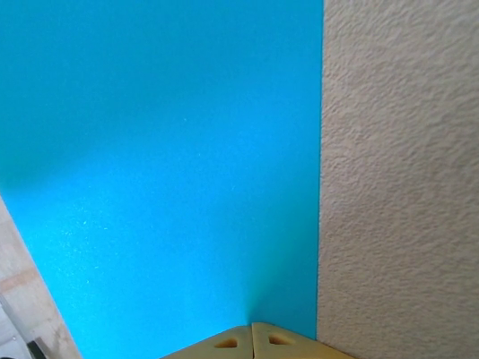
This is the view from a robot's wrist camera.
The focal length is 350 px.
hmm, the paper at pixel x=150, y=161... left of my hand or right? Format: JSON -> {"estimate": "left"}
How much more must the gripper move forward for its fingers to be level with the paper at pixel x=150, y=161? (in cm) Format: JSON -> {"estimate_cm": 2}
